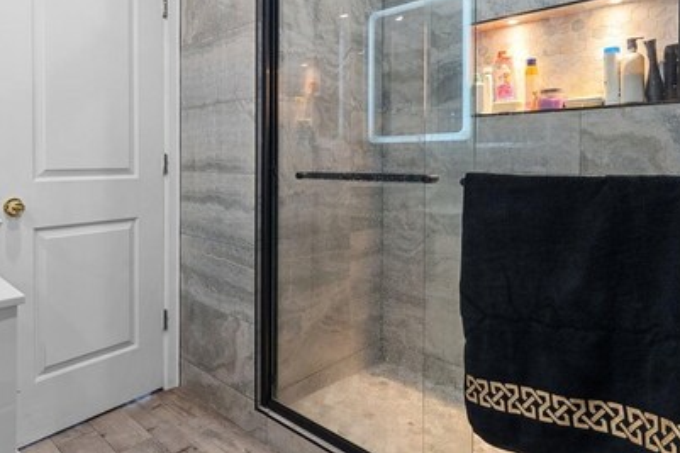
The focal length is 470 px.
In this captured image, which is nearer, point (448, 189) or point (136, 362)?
point (448, 189)

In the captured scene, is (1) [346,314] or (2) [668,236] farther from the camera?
(1) [346,314]

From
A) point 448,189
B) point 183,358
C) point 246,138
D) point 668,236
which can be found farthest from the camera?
point 183,358

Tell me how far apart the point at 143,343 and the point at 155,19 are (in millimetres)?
1477

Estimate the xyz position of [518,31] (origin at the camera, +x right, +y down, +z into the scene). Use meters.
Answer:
(0.73, -0.82, 2.05)

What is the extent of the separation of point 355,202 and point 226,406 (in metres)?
1.06

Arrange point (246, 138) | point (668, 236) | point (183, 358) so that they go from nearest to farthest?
point (668, 236) < point (246, 138) < point (183, 358)

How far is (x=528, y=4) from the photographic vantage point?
1965mm

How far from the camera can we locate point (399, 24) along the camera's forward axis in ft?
7.13

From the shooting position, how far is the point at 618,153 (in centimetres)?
183

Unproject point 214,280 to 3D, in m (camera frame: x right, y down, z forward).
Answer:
(-0.56, 0.24, 2.04)

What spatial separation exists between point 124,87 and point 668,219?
73.7 inches

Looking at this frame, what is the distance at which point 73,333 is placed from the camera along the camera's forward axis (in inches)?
71.7

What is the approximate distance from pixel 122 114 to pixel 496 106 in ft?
5.26

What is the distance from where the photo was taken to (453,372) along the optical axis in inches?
59.8

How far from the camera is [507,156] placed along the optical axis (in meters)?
2.04

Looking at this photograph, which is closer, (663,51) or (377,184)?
(663,51)

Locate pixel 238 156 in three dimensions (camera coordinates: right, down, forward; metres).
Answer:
(-0.43, -0.29, 1.90)

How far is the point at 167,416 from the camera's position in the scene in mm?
1982

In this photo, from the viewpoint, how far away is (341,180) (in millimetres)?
2099

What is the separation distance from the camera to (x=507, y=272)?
43.4 inches

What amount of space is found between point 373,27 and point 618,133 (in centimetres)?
108

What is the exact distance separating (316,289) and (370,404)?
522 mm
